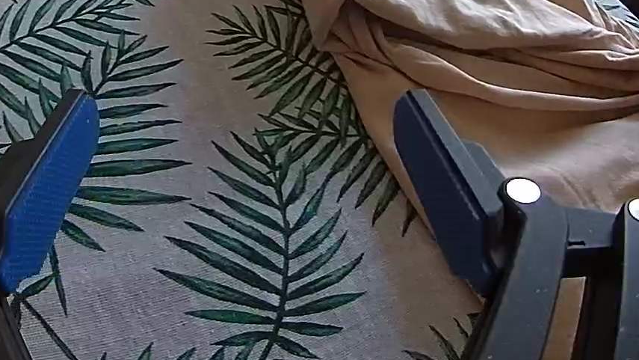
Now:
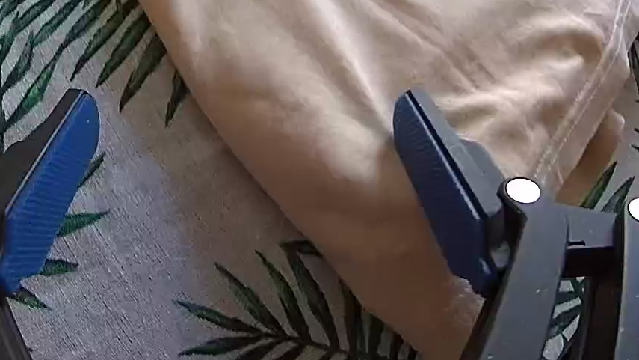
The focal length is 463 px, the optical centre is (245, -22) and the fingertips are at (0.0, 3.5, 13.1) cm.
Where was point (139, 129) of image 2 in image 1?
[383, 238]
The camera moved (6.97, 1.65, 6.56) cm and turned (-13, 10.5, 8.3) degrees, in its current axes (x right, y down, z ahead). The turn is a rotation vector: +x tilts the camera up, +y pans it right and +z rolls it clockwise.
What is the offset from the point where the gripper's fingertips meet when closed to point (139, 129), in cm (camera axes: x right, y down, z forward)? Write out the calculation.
In image 1: (383, 238)
Lens distortion: too large to triangulate
Depth ≈ 13.0 cm
Right of the camera ≈ -3.1 cm
Down from the camera ≈ 4.5 cm
From the fingertips = (right, down, depth) - fingertips = (-3.1, 4.5, 13.0) - (0.0, 3.5, 13.1) = (-3.1, 1.0, -0.1) cm
Between the fingers? maybe
